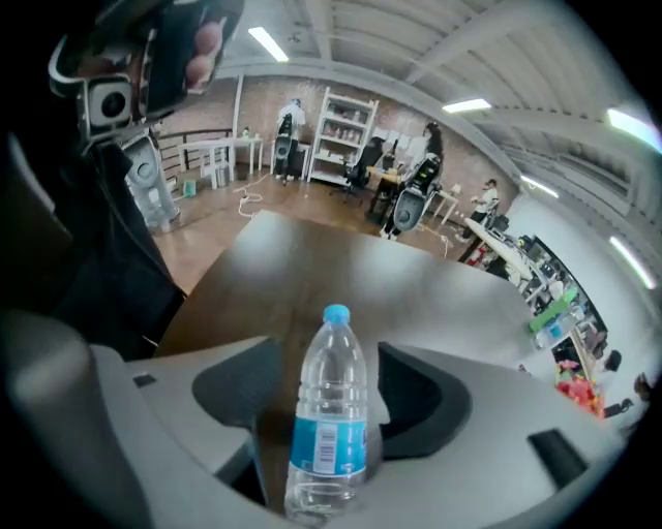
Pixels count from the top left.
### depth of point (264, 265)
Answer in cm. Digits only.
29.1

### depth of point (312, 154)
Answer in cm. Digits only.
302.8

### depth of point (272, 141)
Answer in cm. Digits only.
314.5

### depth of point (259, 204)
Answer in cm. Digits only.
216.1

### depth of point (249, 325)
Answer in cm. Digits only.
20.6

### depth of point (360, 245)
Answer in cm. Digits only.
40.9

